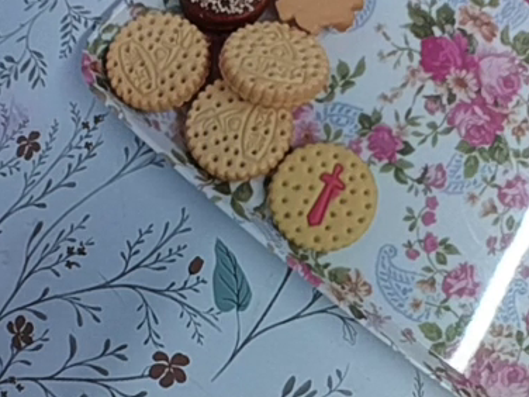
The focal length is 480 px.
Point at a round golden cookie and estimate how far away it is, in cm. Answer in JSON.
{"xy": [321, 193], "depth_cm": 21.0}
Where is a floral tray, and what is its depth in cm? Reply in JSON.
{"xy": [518, 145], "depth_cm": 23.3}
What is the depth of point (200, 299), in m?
0.208
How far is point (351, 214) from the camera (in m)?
0.211
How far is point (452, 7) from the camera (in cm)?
23.8
